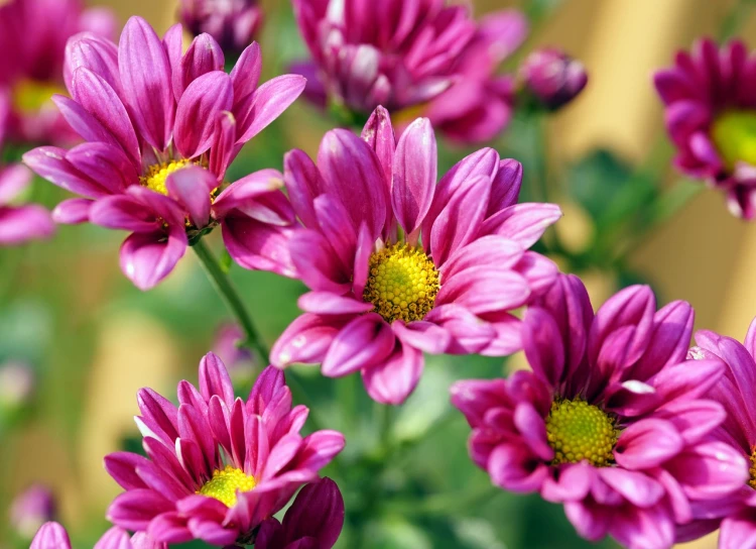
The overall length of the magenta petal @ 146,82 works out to 0.023 m.
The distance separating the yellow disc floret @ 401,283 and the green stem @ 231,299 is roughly 0.030 m.
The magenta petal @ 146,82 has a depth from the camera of 0.225 m.
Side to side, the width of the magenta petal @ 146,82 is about 0.008 m.
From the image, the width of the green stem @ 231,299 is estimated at 0.003 m.
